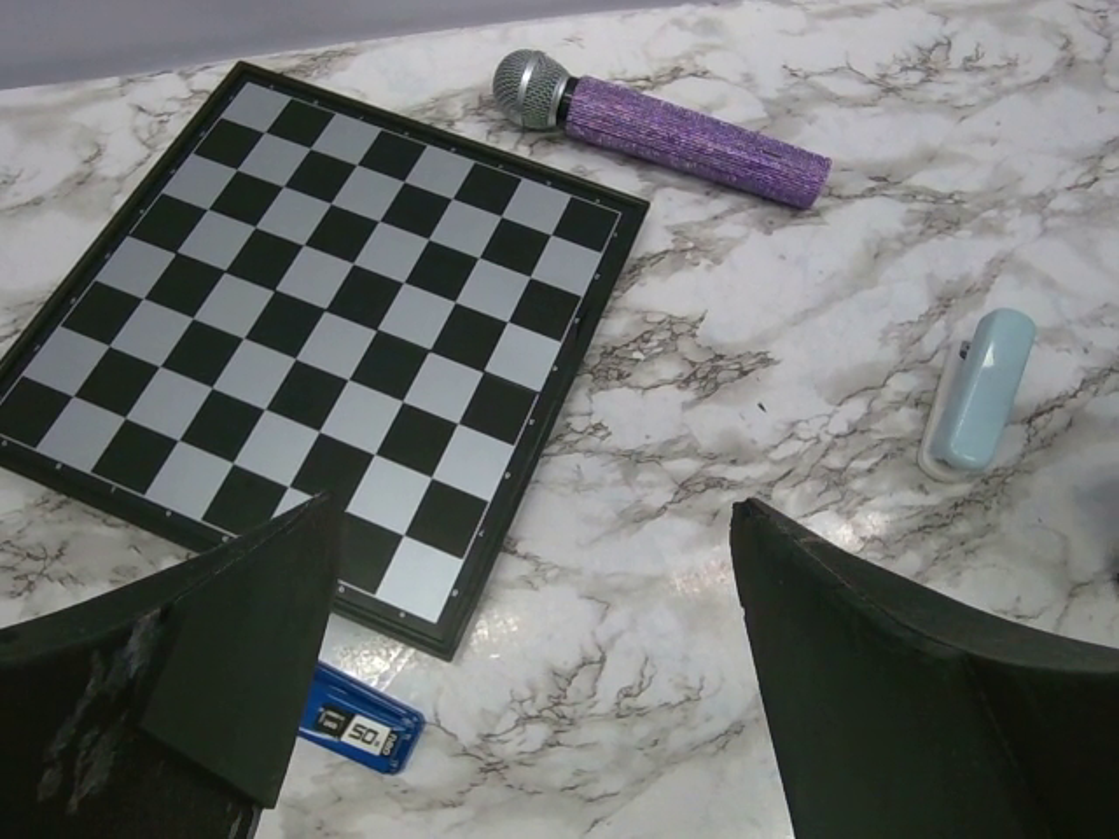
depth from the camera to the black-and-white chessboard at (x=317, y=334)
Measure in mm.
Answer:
I'd say 416 mm.
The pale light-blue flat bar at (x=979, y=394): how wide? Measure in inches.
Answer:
It measures about 1.9 in.
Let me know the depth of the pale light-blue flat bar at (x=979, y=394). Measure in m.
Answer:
It's about 0.396 m away.
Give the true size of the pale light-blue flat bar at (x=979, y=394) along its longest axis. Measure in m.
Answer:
Looks like 0.109 m.
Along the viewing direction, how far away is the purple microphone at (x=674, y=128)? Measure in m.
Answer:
Roughly 0.466 m.
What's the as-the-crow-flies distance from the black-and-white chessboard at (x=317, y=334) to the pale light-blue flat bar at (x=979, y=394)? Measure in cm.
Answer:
The distance is about 39.5 cm.
